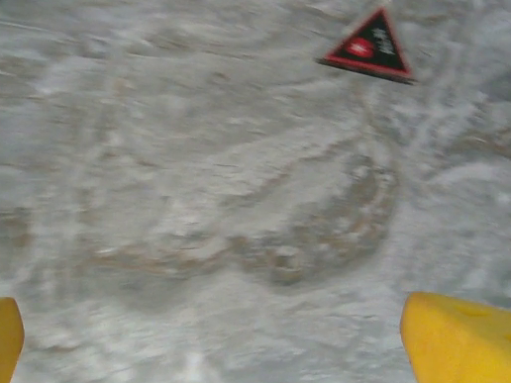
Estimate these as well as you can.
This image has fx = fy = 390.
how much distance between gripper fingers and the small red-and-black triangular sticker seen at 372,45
It's 24.4 centimetres.
